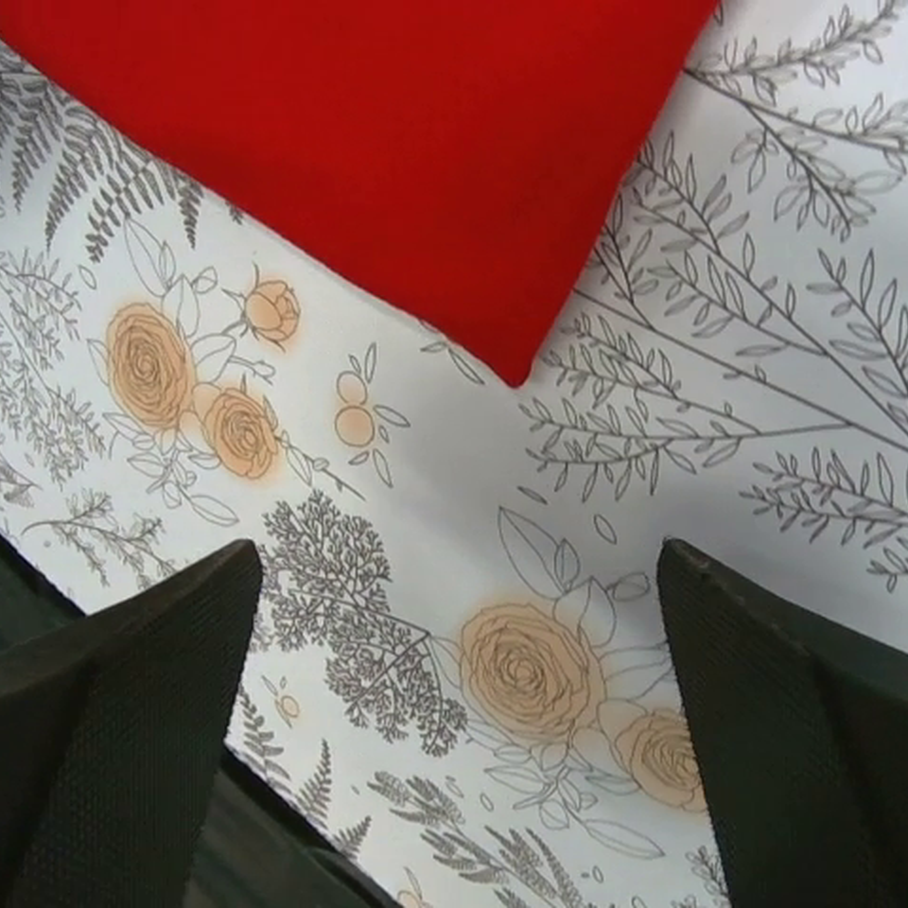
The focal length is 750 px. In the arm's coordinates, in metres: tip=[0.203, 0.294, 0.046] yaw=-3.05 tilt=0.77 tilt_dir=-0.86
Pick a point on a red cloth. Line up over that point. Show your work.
Red cloth: pixel (439, 146)
Spot straight below the gripper: (528, 511)
Offset right in the picture ≈ -0.021 m
Offset up in the picture ≈ 0.082 m
Picture right, in the arm's axes = (cos(yaw), sin(yaw)) = (cos(-3.05), sin(-3.05)) = (-0.996, -0.091)
Picture up, in the arm's axes = (-sin(yaw), cos(yaw)) = (0.091, -0.996)
Move = offset right × picture right + offset up × picture up = -0.021 × (-0.996, -0.091) + 0.082 × (0.091, -0.996) = (0.028, -0.080) m
Target = tip + move = (0.203, 0.294) + (0.028, -0.080) = (0.231, 0.214) m
Distance to move = √(0.028² + (-0.080)²) = 0.085 m
Lined up before moving (within 0.02 m)? 0.085 ≥ 0.02, so no
